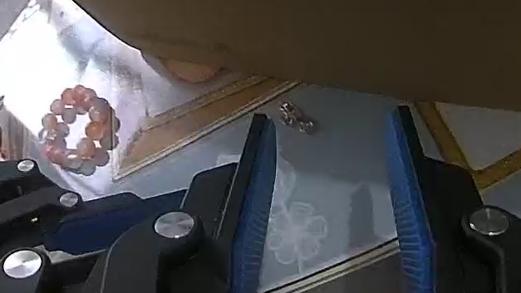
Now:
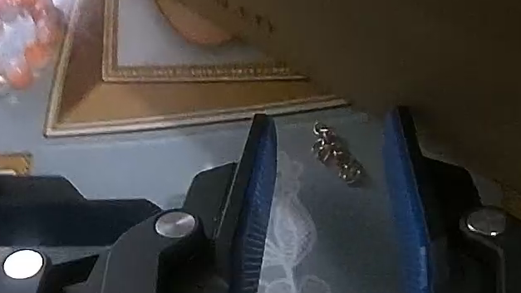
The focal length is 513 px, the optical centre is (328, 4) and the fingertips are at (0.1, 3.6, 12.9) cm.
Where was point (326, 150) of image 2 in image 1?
[289, 117]
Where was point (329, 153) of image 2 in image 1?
[291, 118]
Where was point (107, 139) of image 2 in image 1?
[156, 164]
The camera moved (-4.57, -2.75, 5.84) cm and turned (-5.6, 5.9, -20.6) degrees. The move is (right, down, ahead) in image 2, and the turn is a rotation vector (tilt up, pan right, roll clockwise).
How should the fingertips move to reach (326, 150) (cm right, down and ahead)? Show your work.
In image 1: (289, 117)
Lens distortion: small
Corrected for the turn = (289, 117) rotated by (5.6, -5.9, 20.6) degrees = (209, 38)
Shift in x = 209 - 326 = -117 px
Pixels from centre = 209 - 328 = -119 px
Depth = (focal length × move right - pixels from centre × move ahead) / shift = (513 × (-4.57) - (-119) × 5.84) / (-117) = (-2344.41 - (-694.96)) / (-117) = -1649.45 / (-117) = 14.1 cm
Right of the camera = (x - centre x) × depth / focal length = (326 - 328) × 14.1 / 513 = -0.1 cm
Down from the camera = (y - centre y) × depth / focal length = (150 - 4) × 14.1 / 513 = 4.0 cm
Offset = (right, down, depth) - fingertips = (-0.1, 4.0, 14.1) - (0.1, 3.6, 12.9) = (-0.2, 0.4, 1.2) cm
Between the fingers? maybe
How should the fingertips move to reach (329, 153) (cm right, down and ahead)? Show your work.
In image 1: (291, 118)
Lens distortion: small
Corrected for the turn = (291, 118) rotated by (5.6, -5.9, 20.6) degrees = (210, 39)
Shift in x = 210 - 329 = -119 px
Pixels from centre = 210 - 328 = -118 px
Depth = (focal length × move right - pixels from centre × move ahead) / shift = (513 × (-4.57) - (-118) × 5.84) / (-119) = (-2344.41 - (-689.12)) / (-119) = -1655.29 / (-119) = 13.9 cm
Right of the camera ≈ 0.0 cm
Down from the camera ≈ 4.2 cm
Offset = (right, down, depth) - fingertips = (0.0, 4.2, 13.9) - (0.1, 3.6, 12.9) = (-0.1, 0.6, 1.0) cm
Between the fingers? maybe
